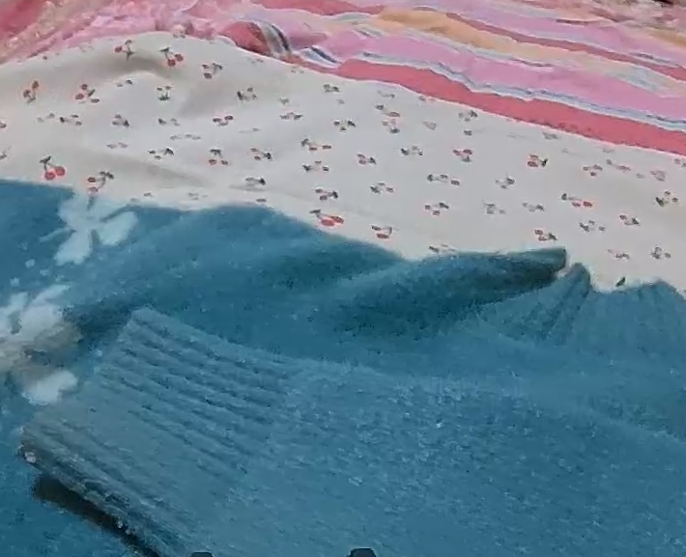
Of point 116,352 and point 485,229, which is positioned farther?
point 485,229

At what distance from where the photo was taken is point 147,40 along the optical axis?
19.62 inches

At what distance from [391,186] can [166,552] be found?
26.6 cm

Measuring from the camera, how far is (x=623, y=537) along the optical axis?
204mm

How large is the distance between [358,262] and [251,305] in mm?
52

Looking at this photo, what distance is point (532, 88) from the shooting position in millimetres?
558

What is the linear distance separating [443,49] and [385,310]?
1.326 feet

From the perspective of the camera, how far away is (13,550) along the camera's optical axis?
17.7 centimetres

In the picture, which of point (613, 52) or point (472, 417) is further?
point (613, 52)

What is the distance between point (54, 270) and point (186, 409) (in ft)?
0.398

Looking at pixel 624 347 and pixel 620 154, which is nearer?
pixel 624 347

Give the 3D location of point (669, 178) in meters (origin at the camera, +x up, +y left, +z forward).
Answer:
(0.073, -0.217, 0.445)

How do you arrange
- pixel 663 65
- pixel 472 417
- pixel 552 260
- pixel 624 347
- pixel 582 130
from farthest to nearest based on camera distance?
pixel 663 65, pixel 582 130, pixel 552 260, pixel 624 347, pixel 472 417

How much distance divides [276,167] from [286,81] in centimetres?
13.6

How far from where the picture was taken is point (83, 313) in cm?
25.7

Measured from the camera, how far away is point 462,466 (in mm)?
223

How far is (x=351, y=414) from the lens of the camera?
0.784ft

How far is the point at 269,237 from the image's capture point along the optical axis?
12.30 inches

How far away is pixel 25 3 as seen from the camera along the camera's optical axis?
81.8 centimetres

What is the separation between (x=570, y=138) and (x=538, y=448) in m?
0.314

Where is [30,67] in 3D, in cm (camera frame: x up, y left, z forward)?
(17.0, 23.3, 50.2)

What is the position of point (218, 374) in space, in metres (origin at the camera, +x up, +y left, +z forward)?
(-0.032, 0.042, 0.242)

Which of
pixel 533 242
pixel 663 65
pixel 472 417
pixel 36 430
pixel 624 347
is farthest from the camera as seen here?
pixel 663 65
